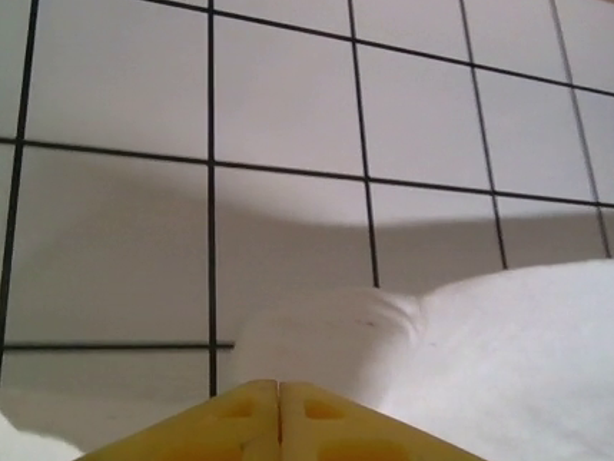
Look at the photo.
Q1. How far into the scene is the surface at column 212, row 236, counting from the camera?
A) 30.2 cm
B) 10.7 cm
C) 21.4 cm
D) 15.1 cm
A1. A

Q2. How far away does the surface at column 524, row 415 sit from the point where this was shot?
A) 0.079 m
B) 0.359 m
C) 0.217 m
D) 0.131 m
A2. B

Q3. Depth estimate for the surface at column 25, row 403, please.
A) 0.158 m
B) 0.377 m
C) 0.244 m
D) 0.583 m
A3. C

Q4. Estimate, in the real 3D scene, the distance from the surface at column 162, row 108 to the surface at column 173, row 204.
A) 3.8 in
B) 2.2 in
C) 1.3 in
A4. B

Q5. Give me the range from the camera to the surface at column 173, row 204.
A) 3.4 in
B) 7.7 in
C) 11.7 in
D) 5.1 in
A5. C

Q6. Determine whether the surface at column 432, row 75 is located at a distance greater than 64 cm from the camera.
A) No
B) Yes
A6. A

